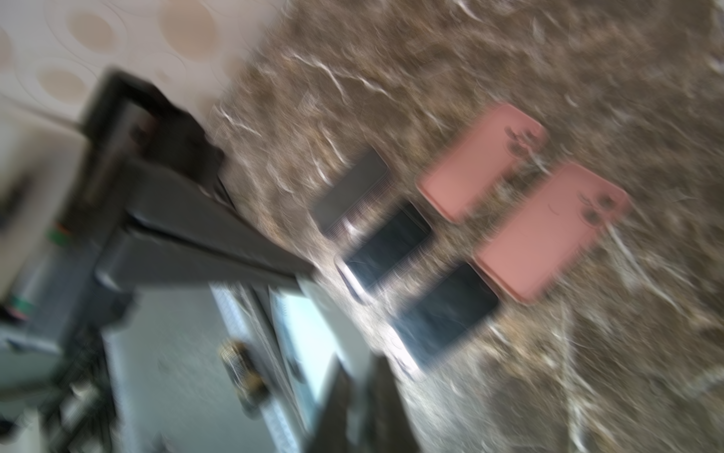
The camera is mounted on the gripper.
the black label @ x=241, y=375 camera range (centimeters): 38.9
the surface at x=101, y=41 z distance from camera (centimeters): 46.8
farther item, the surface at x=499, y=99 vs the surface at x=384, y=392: surface at x=499, y=99
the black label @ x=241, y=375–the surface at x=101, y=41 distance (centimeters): 61.8
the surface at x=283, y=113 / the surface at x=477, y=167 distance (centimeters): 37.8
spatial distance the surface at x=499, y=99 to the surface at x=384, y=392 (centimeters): 37.3
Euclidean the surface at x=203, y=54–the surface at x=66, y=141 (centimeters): 63.7
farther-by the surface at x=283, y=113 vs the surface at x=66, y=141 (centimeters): 41.3
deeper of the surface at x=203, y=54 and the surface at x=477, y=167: surface at x=203, y=54
